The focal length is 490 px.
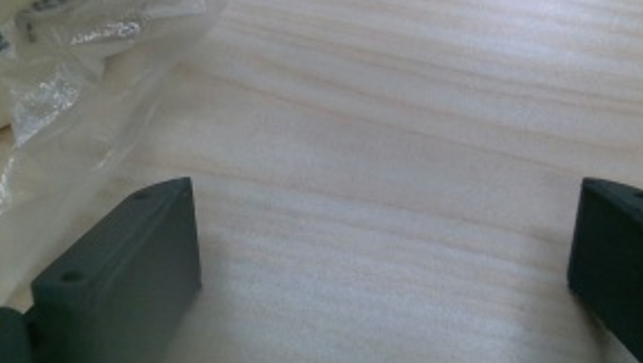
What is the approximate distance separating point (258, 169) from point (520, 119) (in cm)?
7.0

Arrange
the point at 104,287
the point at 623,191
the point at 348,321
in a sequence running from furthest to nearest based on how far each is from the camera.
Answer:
the point at 348,321, the point at 623,191, the point at 104,287

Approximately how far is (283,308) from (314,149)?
4.1cm

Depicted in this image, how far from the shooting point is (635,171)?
0.12 metres

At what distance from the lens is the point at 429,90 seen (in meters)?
0.13

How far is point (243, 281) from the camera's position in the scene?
0.11 meters

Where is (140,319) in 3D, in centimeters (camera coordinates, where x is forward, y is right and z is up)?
(7.1, -2.6, -2.0)

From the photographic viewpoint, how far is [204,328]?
0.10m

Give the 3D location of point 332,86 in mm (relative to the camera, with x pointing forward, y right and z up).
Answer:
(133, 3, 26)

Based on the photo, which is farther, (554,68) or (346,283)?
(554,68)

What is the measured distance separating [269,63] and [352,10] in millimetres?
32

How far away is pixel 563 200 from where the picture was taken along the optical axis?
11.6cm

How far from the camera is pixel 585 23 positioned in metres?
0.14

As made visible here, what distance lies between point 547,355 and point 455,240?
1.19 inches

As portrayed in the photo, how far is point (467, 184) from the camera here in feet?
0.39

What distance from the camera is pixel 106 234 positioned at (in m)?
0.07

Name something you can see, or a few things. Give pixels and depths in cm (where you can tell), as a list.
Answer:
- light wooden table [496, 54]: 13.7 cm
- clear crinkly bag [108, 32]

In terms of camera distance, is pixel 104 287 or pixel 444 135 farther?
pixel 444 135
